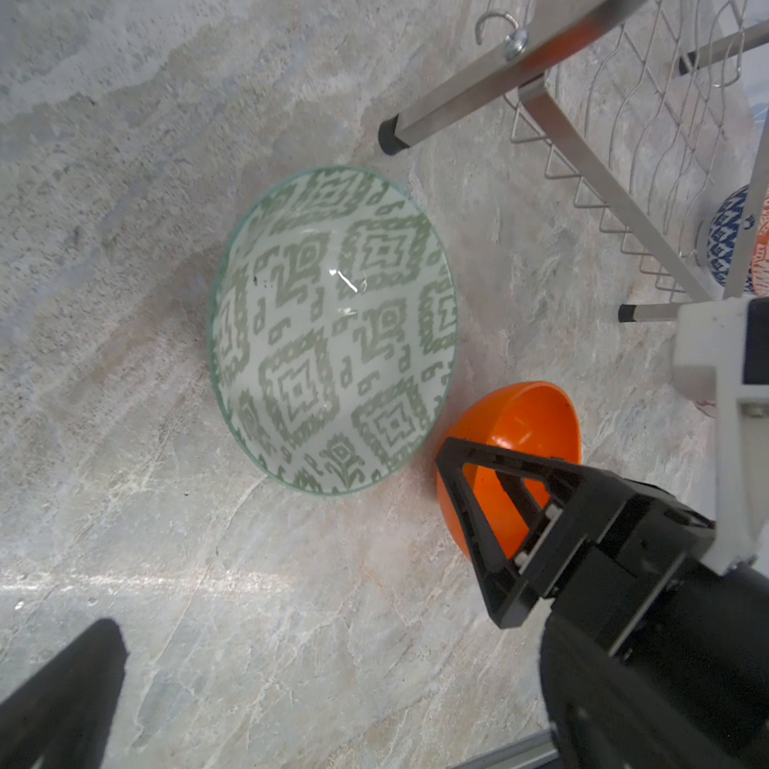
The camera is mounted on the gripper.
Need the left-right offset of the orange bowl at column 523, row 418 wrt the fingertips. A rough figure will do. Answer: right 13 cm
What forward advance puts the fingertips level with the dish rack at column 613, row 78? A rough figure will do. Answer: 35 cm
Relative to the gripper's current aim, how far over and up or down is the dish rack? A rough figure will do. Answer: right 23 cm, then up 15 cm
What is the projected distance from the fingertips to the orange bowl along the approach direction? A rough figure will do. Answer: 18 cm
